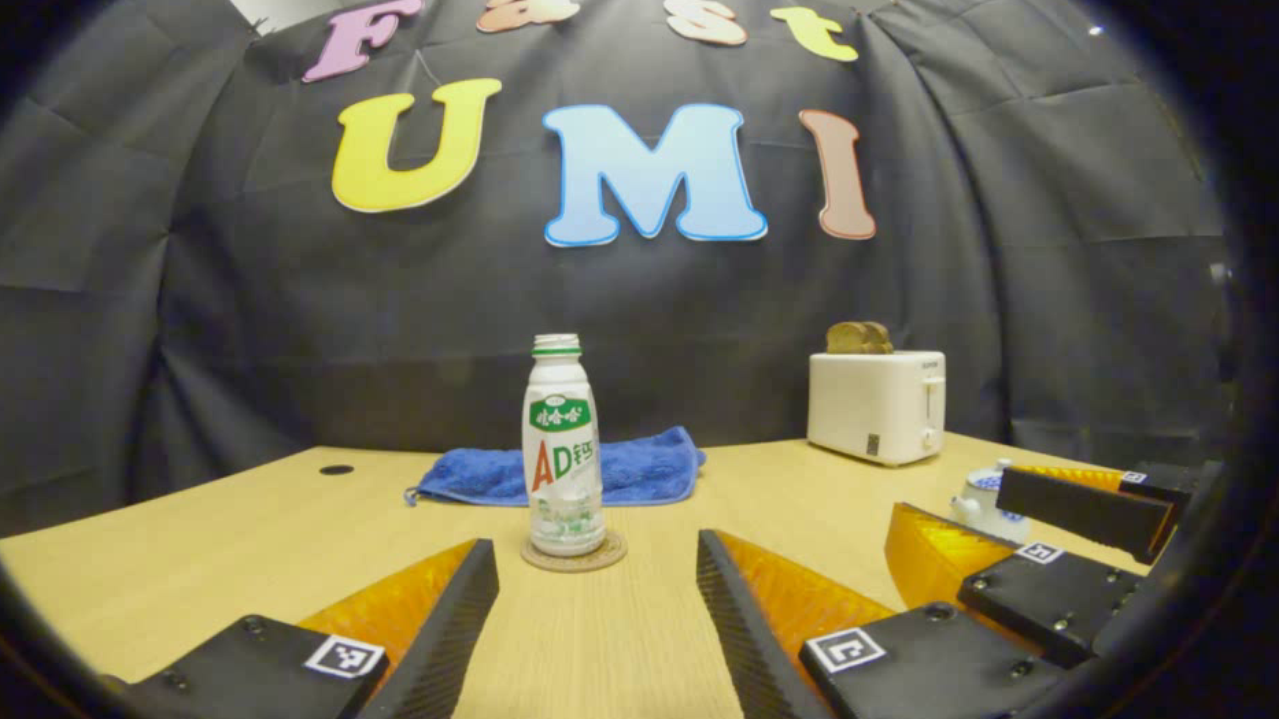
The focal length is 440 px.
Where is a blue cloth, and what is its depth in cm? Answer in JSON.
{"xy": [624, 470], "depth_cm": 53.8}
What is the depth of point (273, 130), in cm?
65.6
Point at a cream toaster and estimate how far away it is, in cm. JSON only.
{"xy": [879, 403], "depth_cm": 52.6}
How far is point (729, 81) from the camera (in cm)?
68.2
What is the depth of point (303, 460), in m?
0.647
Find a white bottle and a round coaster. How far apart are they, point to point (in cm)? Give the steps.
White bottle: at (565, 448), depth: about 33.9 cm
Round coaster: at (584, 563), depth: about 33.6 cm
Offset in the image plane: about 11.8 cm
Depth offset = 33.9 - 33.6 = 0.3 cm
Straight-line distance = sqrt(offset in the image plane^2 + depth offset^2) = sqrt(11.8^2 + 0.3^2) = 11.8 cm
